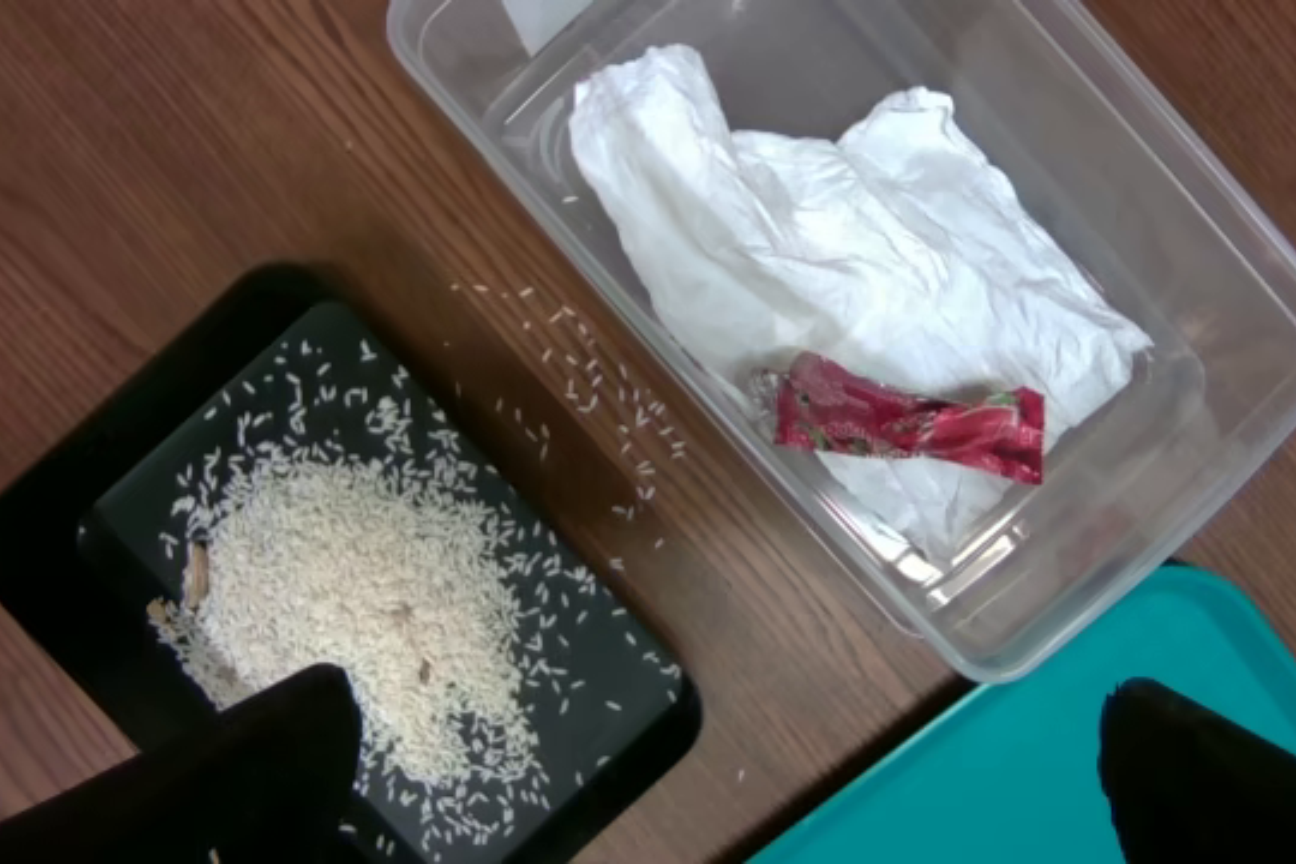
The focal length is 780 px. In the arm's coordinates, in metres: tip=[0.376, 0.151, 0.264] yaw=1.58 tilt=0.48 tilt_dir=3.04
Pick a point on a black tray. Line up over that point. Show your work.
Black tray: pixel (68, 553)
Spot straight below the gripper: (697, 517)
Gap right in the picture ≈ -0.287 m
Gap up in the picture ≈ -0.018 m
Picture right, in the arm's axes = (cos(yaw), sin(yaw)) = (cos(1.58), sin(1.58)) = (-0.009, 1.000)
Picture up, in the arm's axes = (-sin(yaw), cos(yaw)) = (-1.000, -0.009)
Move = gap right * picture right + gap up * picture up = -0.287 * (-0.009, 1.000) + (-0.018) * (-1.000, -0.009) = (0.021, -0.287) m
New position = tip + move = (0.376, 0.151) + (0.021, -0.287) = (0.397, -0.136) m
Distance to move = sqrt(0.021^2 + (-0.287)^2) = 0.288 m
Lined up before the move (within 0.02 m)? 0.288 >= 0.02, so no
